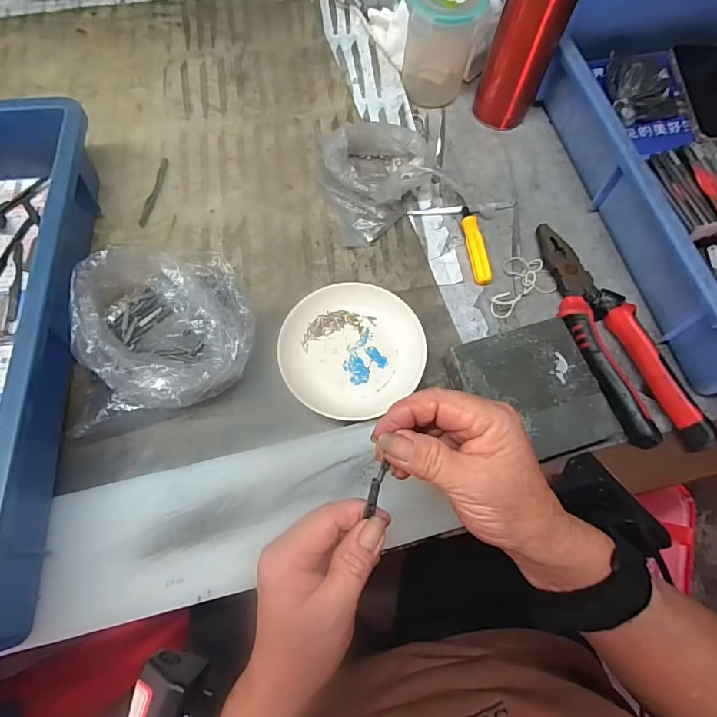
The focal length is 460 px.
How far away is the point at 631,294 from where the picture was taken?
1.432 feet

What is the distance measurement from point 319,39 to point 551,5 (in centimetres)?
26.3

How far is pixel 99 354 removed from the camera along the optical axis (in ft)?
1.083

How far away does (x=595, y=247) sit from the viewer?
17.95 inches

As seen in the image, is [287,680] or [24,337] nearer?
[287,680]

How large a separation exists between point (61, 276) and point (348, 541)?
281 millimetres

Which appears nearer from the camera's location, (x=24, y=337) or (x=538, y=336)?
(x=24, y=337)

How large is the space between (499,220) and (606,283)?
0.384 feet

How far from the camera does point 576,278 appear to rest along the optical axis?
0.421m

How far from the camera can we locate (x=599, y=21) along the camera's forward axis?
0.514 meters

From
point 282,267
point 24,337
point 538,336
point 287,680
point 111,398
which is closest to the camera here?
point 287,680

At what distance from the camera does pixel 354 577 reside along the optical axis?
0.247 m

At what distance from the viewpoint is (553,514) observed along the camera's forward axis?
0.241 m

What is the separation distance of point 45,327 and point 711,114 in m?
0.762

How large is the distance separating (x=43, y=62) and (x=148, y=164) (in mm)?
193

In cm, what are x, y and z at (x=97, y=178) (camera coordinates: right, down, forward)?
(-25.6, -17.7, 45.0)

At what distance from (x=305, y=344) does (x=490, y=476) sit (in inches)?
8.17

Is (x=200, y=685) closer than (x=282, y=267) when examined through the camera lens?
Yes

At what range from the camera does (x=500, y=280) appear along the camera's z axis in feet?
1.416

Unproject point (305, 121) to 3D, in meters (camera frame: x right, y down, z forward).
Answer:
(-0.057, -0.255, 0.492)

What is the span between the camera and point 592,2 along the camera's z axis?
493 mm

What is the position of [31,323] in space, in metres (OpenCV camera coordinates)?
(-0.217, -0.023, 0.304)

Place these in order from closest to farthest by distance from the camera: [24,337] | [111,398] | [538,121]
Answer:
[24,337]
[111,398]
[538,121]
